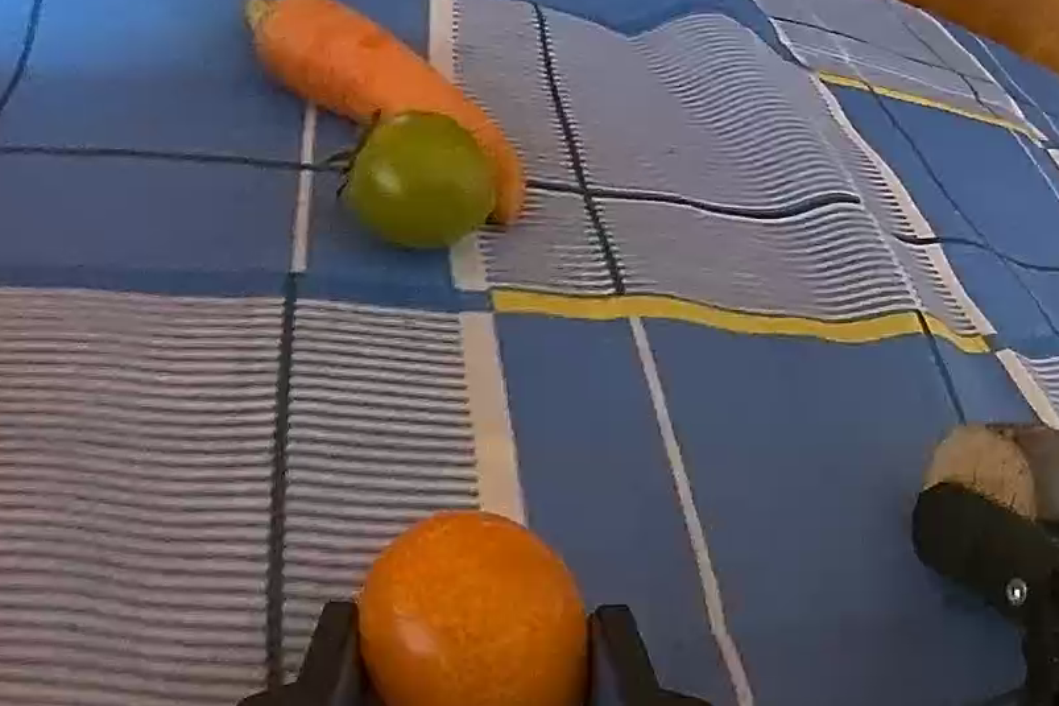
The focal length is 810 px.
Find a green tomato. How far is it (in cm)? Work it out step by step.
Location: (416, 176)
Edges: (369, 130), (471, 232)
Size in pixels = √((471 - 369)² + (232 - 130)²) = 144 px
Physical size ≈ 3.3 cm
Depth = focal length × physical size / size in pixels = 810 × 3.3 / 144 = 18.6 cm
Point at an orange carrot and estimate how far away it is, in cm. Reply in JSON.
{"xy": [335, 57], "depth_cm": 20.5}
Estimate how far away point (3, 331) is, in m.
0.152
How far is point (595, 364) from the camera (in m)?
0.179
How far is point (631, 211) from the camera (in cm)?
21.8
